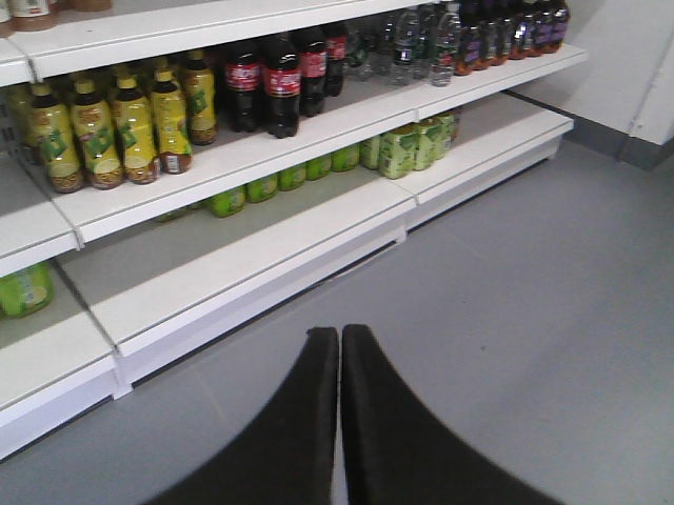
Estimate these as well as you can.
Depth reading at the spot at pixel 489,270?
Answer:
5 ft
How far from the camera would you say the spot at pixel 432,189 is?
Answer:
5 ft
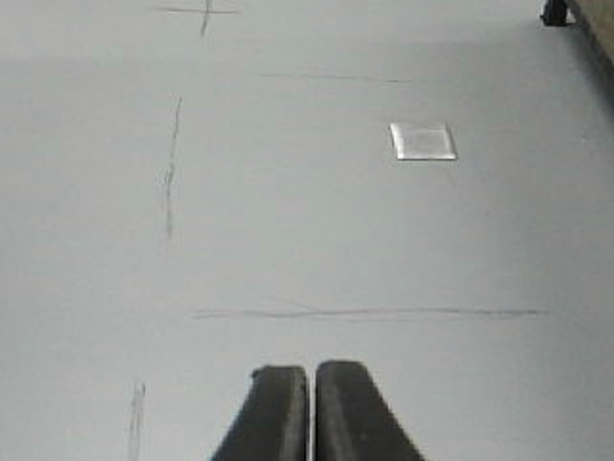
Depth reading at the spot at pixel 257,349?
Answer:
5 ft
How far from the camera would you say the spot at pixel 473,201 is?
Answer:
6 ft
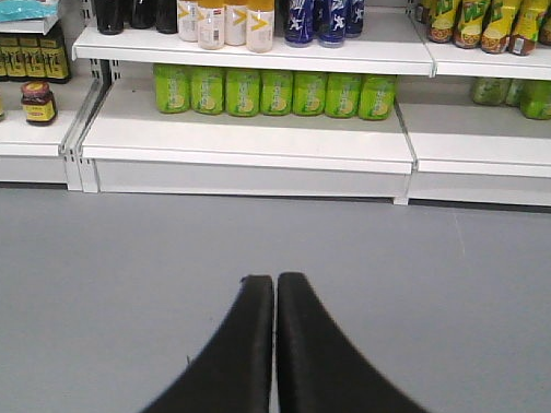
Depth reading at the spot at pixel 239,279?
Answer:
4 ft
How far from the camera would you say the spot at pixel 164,303 is?
Answer:
4 ft
